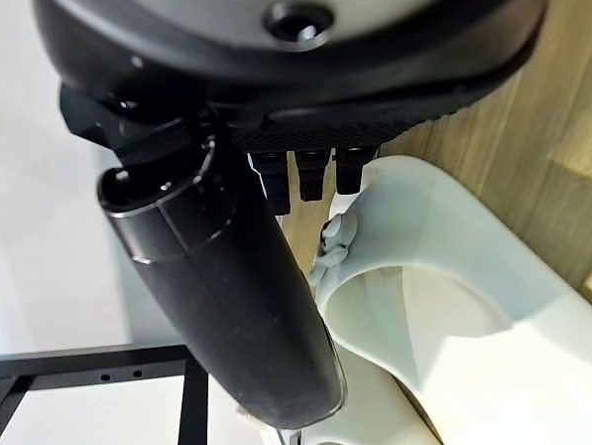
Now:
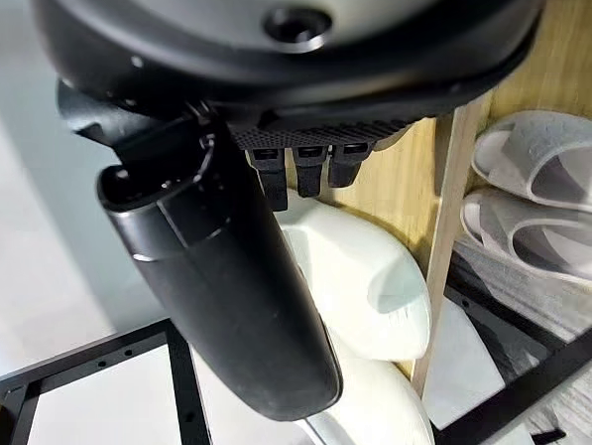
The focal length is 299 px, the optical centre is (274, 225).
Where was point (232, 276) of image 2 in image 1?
on the gripper
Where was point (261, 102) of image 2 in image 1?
on the gripper
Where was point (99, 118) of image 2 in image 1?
on the gripper
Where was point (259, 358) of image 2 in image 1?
on the gripper
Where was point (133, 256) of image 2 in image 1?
on the gripper
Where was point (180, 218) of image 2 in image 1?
on the gripper
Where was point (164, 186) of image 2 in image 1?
on the gripper
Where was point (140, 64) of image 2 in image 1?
on the gripper
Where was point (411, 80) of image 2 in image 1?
on the gripper
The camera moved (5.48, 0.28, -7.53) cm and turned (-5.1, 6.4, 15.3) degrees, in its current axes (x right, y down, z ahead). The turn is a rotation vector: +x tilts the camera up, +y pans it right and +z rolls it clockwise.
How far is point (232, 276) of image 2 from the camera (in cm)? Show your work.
In image 1: it moves with the camera, so can't triangulate
Depth by eye ≈ 6.2 cm
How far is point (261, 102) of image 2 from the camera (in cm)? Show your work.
In image 1: it moves with the camera, so can't triangulate
Depth by eye ≈ 5.0 cm
